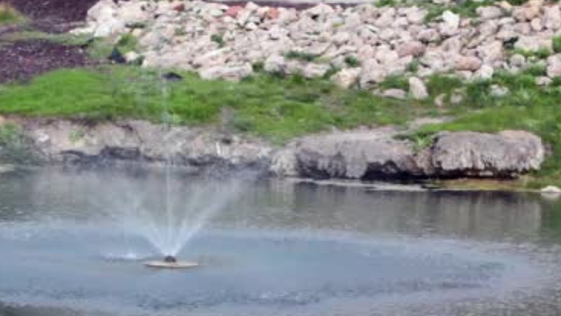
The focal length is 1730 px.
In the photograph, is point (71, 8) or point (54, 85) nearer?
point (54, 85)

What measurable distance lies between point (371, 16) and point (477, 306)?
2363 cm

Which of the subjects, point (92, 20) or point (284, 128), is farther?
point (92, 20)

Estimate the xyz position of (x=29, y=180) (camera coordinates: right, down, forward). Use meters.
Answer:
(-6.01, 0.53, 41.29)

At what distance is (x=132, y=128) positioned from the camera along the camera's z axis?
1765 inches

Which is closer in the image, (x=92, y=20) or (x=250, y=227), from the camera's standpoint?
(x=250, y=227)

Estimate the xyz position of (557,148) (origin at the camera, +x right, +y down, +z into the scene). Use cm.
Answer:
(678, -24, 4272)

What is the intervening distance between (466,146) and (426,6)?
32.5 ft

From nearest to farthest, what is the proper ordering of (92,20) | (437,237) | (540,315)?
1. (540,315)
2. (437,237)
3. (92,20)

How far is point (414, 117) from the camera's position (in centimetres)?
4503

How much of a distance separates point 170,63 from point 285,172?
7627 mm

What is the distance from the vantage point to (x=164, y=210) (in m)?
37.4

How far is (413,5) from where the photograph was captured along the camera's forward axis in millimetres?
51365

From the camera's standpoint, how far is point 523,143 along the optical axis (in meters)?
42.3

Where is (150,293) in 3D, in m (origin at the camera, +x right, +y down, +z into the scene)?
(-2.11, 2.22, 28.19)

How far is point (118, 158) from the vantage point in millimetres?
44431

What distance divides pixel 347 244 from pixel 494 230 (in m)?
3.83

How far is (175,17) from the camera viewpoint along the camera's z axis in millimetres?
53448

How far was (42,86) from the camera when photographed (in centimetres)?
4701

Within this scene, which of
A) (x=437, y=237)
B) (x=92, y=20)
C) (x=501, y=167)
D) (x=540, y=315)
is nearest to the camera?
(x=540, y=315)

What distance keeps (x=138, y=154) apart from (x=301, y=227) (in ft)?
32.4

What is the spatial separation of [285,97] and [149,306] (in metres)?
19.9

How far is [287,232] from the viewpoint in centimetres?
3499
